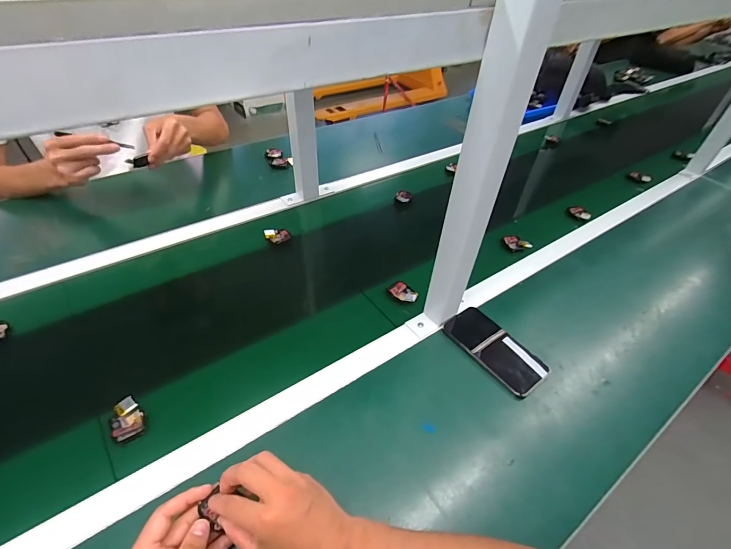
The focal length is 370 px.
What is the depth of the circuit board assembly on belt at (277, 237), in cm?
72.4
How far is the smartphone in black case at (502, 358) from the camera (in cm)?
56.6
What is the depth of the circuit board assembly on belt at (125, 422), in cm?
45.7
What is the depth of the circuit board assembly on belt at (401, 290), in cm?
63.4
